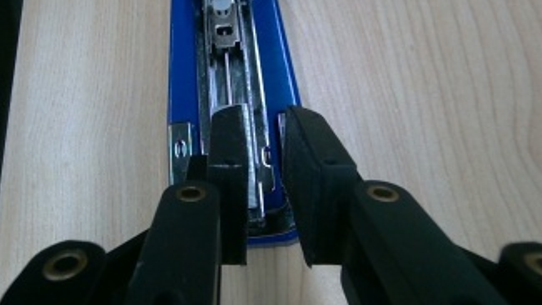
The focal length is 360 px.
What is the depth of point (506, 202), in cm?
14.1
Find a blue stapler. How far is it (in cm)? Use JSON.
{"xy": [232, 75], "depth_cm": 14.0}
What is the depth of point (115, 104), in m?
0.167
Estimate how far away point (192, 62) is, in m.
0.157
